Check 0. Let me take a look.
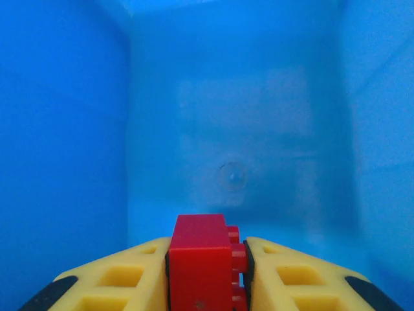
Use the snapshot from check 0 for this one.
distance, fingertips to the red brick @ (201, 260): 0.02 meters.
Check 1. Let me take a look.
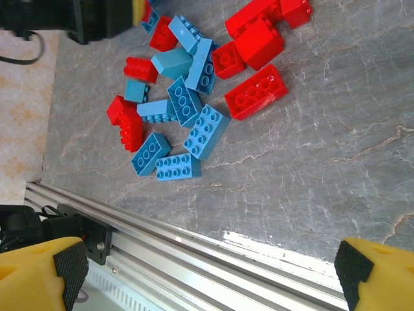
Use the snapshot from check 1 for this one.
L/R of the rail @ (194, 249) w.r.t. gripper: Left.
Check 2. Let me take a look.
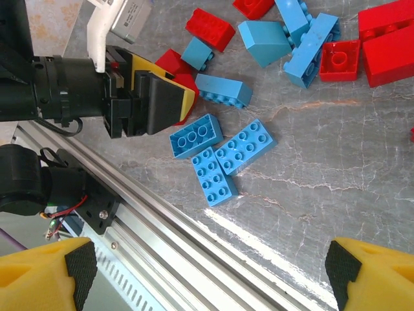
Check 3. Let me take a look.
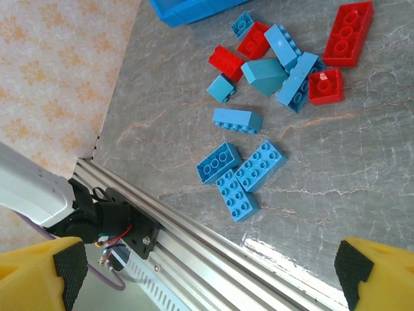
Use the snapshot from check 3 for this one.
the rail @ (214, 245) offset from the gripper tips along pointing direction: 0.20 meters.
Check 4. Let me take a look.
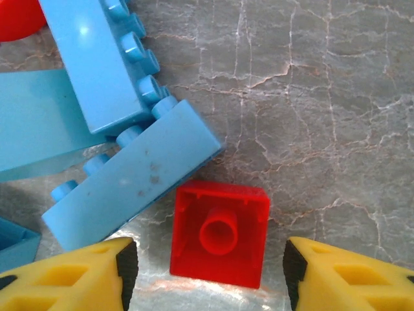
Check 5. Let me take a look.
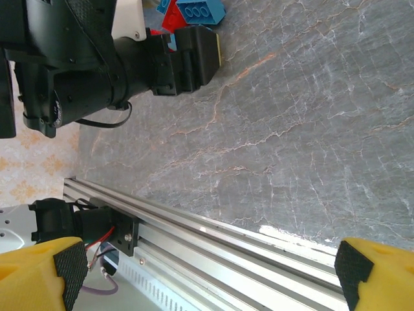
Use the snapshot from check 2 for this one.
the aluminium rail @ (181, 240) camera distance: 0.33 meters.
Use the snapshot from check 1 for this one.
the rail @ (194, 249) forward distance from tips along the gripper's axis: 0.18 meters.
